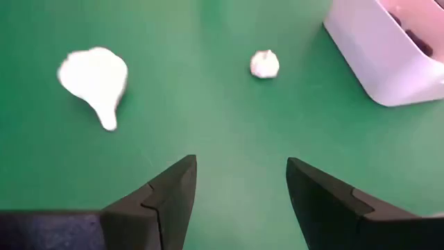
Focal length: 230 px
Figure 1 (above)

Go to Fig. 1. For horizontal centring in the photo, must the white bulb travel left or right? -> Right.
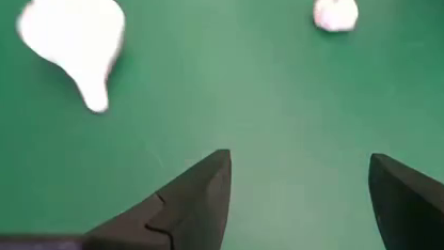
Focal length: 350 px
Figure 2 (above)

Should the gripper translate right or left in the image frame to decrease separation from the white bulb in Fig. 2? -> Left.
